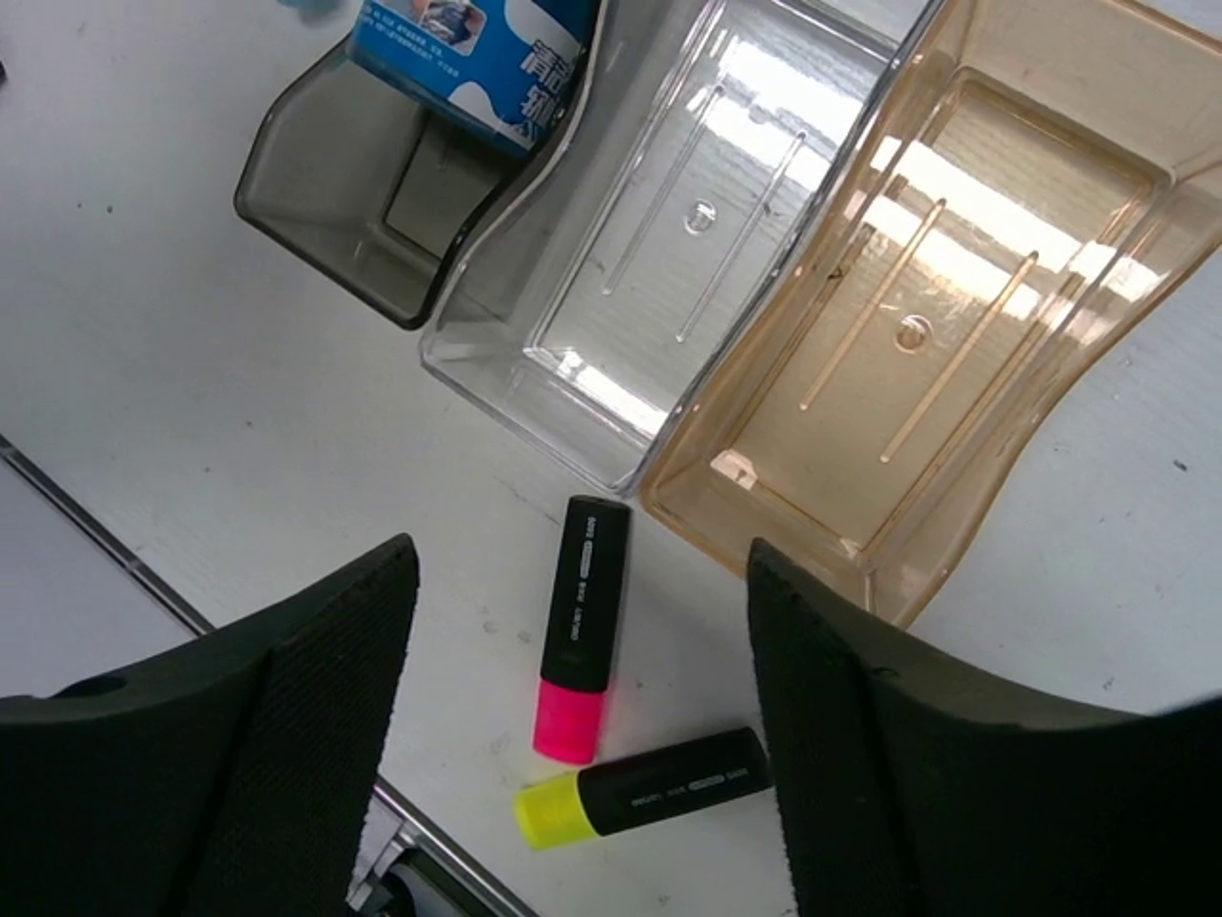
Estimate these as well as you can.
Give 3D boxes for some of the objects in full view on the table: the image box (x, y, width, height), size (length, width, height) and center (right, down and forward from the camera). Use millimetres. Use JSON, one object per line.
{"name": "pink highlighter", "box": [533, 497, 97, 269], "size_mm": [104, 26, 16], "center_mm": [-10, 66, 289]}

